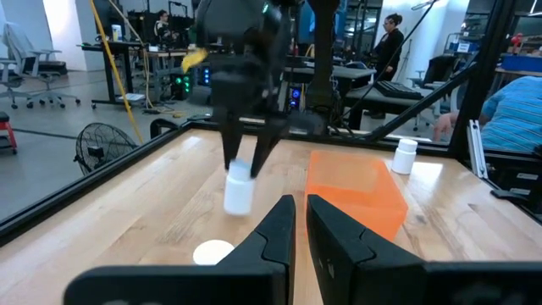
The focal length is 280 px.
lateral correction for the held bottle = left 6 centimetres
end effector advance needed to reach the held bottle = 24 centimetres
